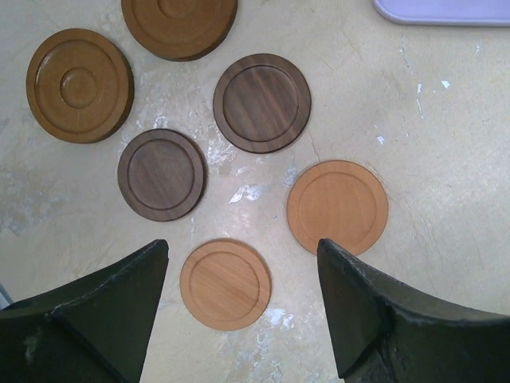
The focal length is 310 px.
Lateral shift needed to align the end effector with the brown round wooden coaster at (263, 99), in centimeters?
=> 1.3 centimetres right
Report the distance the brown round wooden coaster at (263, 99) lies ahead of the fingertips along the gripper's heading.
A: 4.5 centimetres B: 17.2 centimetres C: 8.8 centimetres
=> B
